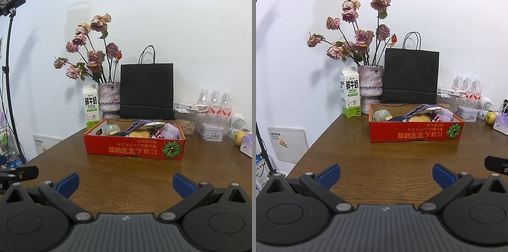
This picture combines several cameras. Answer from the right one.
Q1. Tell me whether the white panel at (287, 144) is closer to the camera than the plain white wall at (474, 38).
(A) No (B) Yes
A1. A

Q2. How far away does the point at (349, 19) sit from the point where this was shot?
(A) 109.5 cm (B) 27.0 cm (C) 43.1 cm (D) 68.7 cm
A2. C

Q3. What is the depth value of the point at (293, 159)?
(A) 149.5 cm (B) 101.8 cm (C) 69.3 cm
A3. B

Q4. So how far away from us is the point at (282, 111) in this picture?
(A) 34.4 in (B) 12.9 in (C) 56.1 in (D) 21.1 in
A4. A

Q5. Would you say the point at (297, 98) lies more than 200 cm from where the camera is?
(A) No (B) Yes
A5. A

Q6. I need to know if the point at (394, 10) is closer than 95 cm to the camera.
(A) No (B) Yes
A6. B

